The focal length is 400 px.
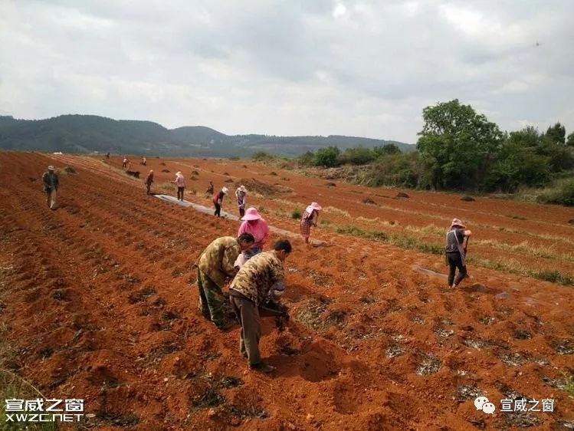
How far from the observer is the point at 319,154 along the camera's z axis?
60.1m

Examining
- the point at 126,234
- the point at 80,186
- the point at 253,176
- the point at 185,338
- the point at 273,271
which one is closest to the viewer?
the point at 273,271

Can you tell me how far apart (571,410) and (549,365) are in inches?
40.0

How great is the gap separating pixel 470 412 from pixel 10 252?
942 centimetres

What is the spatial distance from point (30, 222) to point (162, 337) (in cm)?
915

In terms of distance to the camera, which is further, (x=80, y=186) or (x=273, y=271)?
(x=80, y=186)

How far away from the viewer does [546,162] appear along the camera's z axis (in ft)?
115

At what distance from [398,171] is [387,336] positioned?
128 feet

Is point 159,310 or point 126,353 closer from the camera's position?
point 126,353

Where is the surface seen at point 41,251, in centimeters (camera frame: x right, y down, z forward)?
(-550, 80, 892)

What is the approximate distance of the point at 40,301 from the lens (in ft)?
19.7

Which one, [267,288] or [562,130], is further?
[562,130]

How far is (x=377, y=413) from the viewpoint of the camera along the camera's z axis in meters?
3.88

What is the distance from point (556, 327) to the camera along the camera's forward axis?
619cm

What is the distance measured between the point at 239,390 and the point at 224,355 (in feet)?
2.64

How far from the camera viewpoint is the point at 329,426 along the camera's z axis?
3.80 meters

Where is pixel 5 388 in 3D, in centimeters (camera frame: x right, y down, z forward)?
(-280, 172, 395)

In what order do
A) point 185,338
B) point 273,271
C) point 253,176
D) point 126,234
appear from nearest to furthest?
1. point 273,271
2. point 185,338
3. point 126,234
4. point 253,176

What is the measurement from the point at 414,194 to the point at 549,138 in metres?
19.2

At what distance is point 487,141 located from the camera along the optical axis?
1475 inches

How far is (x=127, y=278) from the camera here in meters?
7.61

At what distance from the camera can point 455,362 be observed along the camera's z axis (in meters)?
5.13

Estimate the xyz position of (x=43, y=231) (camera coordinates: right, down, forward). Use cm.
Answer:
(-681, 44, 1109)
